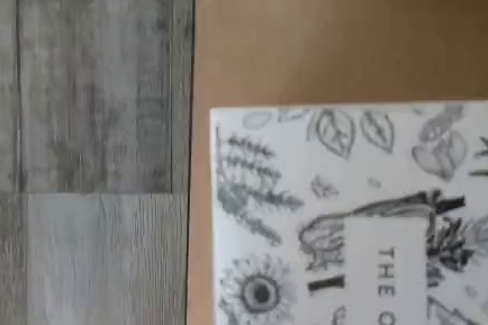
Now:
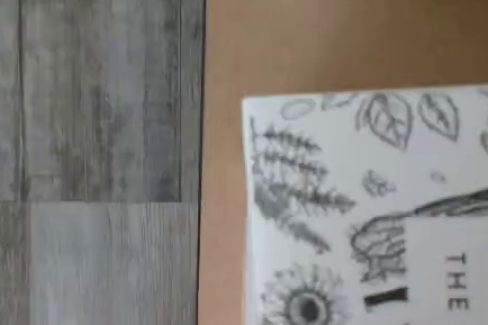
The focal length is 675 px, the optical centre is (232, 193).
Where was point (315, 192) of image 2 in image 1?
[270, 193]
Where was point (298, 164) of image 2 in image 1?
[256, 168]
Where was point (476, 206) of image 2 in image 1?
[405, 208]
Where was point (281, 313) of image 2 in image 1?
[237, 295]
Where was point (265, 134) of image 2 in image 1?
[229, 141]
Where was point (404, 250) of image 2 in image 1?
[343, 244]
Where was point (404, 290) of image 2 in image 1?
[341, 278]
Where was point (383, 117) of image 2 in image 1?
[330, 130]
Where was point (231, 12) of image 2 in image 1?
[217, 14]
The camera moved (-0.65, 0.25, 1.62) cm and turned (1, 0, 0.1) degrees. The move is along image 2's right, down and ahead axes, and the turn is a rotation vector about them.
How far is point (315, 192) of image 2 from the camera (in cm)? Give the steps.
Same point in image 1: (270, 193)
Lens distortion: small
Corrected for the turn = (270, 193) rotated by (-1, 0, -0.1) degrees = (270, 205)
Disparity in x = 270 − 315 = -45 px
Pixels from centre = 270 − 232 = 38 px
Depth = (focal length × move right − pixels from centre × move ahead) ÷ disparity = (675 × (-0.65) − 38 × 1.62) ÷ (-45) = (-438.75 − 61.56) ÷ (-45) = -500.31 ÷ (-45) = 11.1 cm
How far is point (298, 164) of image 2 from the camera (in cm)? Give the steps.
Same point in image 1: (256, 168)
Lens distortion: small
Corrected for the turn = (256, 168) rotated by (-1, 0, -0.1) degrees = (256, 180)
Disparity in x = 256 − 298 = -42 px
Pixels from centre = 256 − 232 = 24 px
Depth = (focal length × move right − pixels from centre × move ahead) ÷ disparity = (675 × (-0.65) − 24 × 1.62) ÷ (-42) = (-438.75 − 38.88) ÷ (-42) = -477.63 ÷ (-42) = 11.4 cm
